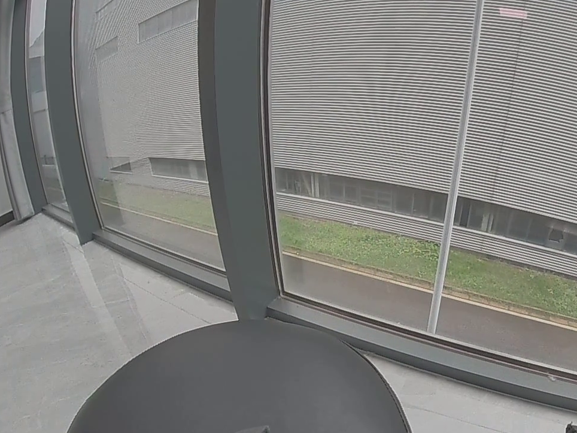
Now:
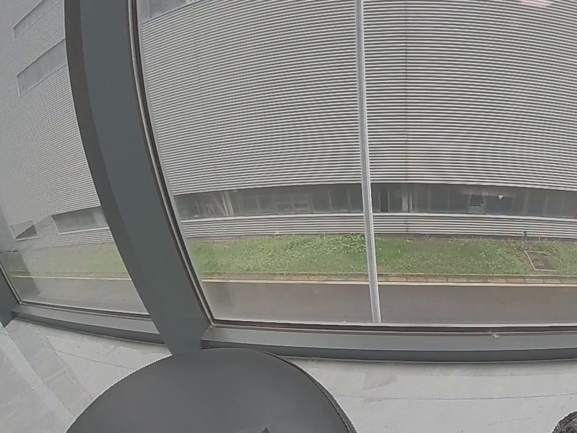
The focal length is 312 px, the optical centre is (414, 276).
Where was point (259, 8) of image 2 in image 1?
[380, 6]
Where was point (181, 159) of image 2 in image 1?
[281, 133]
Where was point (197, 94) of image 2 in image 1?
[306, 77]
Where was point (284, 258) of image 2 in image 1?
[357, 251]
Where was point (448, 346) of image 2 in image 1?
[497, 374]
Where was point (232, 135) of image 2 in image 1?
[333, 123]
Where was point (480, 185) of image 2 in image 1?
[563, 220]
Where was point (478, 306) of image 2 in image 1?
[536, 342]
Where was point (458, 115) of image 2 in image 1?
[558, 147]
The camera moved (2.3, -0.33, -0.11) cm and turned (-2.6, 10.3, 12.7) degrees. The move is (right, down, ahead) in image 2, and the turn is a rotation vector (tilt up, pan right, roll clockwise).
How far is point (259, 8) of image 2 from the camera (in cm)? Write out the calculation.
Match in image 1: (380, 6)
Lens distortion: too large to triangulate
Depth by eye ~ 35.5 cm
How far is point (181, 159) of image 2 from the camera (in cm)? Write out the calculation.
Match in image 1: (281, 133)
Lens distortion: too large to triangulate
Depth by eye ~ 48.1 cm
